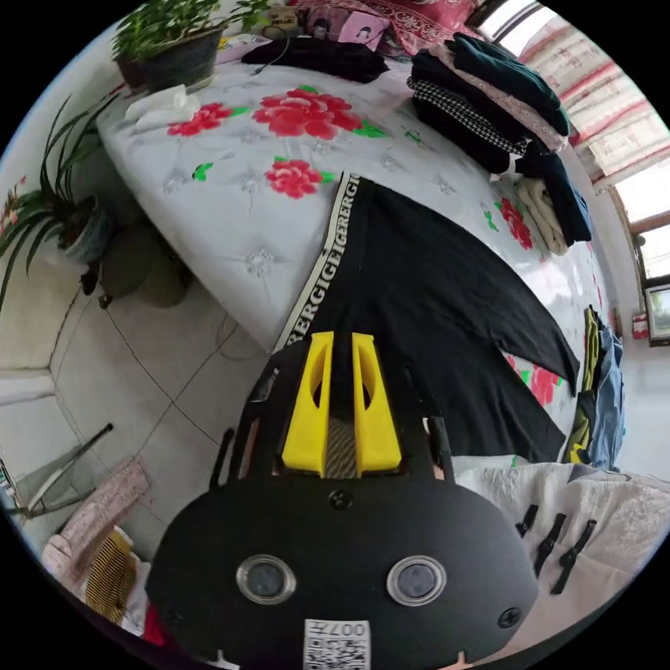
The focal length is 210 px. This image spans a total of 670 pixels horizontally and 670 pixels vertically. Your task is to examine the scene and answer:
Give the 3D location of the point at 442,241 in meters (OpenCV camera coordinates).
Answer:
(0.205, -0.181, 0.355)

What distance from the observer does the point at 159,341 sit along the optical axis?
3.637 ft

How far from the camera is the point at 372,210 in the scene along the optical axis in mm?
334

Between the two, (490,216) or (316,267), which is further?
(490,216)

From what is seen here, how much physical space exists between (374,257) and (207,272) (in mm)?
260

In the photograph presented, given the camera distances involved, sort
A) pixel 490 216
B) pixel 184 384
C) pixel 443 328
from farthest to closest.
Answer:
pixel 184 384
pixel 490 216
pixel 443 328

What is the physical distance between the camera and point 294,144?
12.28 inches

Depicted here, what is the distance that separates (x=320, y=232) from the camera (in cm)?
30.6

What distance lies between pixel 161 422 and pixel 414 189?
5.566 feet

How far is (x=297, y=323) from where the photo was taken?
11.31 inches

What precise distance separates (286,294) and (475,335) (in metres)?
0.35

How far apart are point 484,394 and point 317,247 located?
41.8 centimetres

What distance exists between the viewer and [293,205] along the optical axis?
29.9 cm

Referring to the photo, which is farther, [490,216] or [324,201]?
[490,216]

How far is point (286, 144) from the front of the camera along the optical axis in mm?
308

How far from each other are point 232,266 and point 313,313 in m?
0.13

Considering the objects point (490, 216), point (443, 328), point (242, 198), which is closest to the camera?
point (242, 198)

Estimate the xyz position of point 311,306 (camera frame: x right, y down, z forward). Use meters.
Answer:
(-0.033, -0.040, 0.293)

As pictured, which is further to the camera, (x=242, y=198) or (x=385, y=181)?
(x=385, y=181)

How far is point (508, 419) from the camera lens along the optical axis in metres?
0.38

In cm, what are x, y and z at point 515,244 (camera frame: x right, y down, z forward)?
(51.4, -26.0, 44.5)

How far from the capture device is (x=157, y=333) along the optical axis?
1108mm

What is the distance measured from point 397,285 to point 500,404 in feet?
1.18
